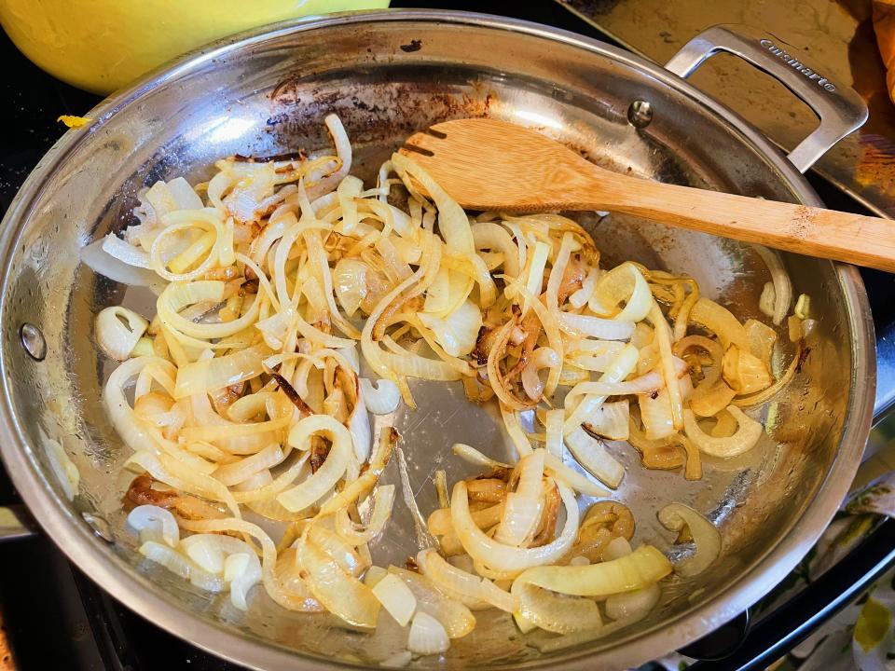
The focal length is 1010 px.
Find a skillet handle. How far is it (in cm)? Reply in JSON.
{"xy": [790, 75], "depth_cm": 38.1}
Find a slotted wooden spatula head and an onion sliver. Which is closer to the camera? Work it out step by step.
Slotted wooden spatula head: at (503, 167), depth ≈ 39.5 cm
Onion sliver: at (698, 534), depth ≈ 34.3 cm
Depths: 34.3 < 39.5
Closer: onion sliver
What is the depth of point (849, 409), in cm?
33.4
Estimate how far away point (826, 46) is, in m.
0.482
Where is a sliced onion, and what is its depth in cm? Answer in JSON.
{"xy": [600, 575], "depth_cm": 32.7}
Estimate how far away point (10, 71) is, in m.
0.428
